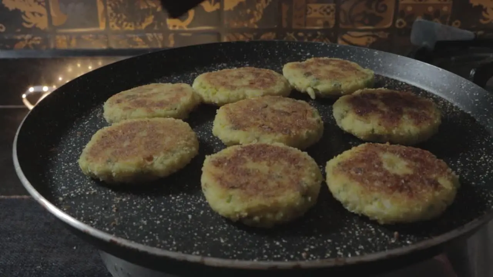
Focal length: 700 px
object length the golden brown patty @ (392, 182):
7.3 centimetres
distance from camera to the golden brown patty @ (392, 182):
39.0 centimetres
